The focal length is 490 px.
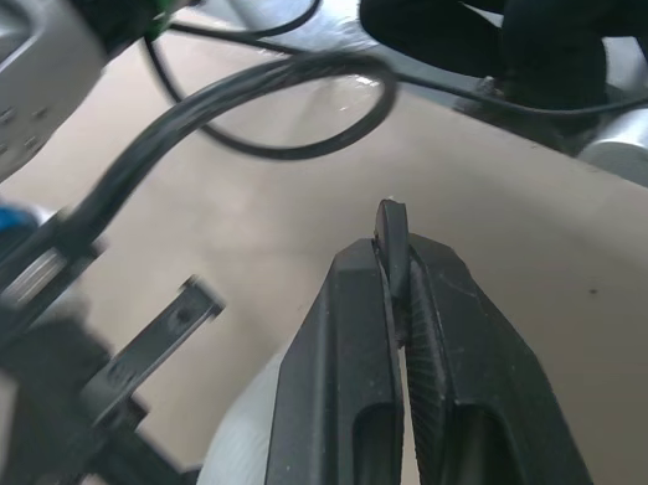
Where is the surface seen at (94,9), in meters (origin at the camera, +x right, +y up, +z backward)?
(-0.081, 0.082, -0.174)

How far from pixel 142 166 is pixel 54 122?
111 mm

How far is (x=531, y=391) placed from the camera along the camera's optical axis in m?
0.06

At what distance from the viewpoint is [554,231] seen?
7.10 inches

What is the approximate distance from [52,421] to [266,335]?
106 millimetres

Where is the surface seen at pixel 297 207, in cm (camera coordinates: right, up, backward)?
(-1.3, 1.8, -25.2)

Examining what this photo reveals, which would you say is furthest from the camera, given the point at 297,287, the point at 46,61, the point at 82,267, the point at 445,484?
the point at 297,287

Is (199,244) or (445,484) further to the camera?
(199,244)

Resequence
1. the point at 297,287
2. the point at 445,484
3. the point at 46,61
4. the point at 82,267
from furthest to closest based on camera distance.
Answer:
the point at 297,287 → the point at 46,61 → the point at 82,267 → the point at 445,484

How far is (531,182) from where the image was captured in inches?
7.66

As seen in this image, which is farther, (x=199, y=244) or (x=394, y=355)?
(x=199, y=244)

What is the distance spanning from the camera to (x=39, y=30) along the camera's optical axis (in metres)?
0.15

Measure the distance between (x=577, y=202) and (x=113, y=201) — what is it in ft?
0.53

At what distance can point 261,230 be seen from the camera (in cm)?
25.7

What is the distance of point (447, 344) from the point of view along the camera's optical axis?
6.4cm

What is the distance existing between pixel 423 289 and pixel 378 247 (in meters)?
0.02

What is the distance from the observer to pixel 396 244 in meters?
0.08

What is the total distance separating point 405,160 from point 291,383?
183mm

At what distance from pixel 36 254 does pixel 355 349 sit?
6.3 cm

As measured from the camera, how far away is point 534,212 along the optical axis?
7.40 inches

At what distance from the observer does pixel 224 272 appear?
25.7 centimetres

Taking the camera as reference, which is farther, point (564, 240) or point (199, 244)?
point (199, 244)

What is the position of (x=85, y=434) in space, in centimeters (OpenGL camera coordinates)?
(-6.3, -5.1, -13.1)
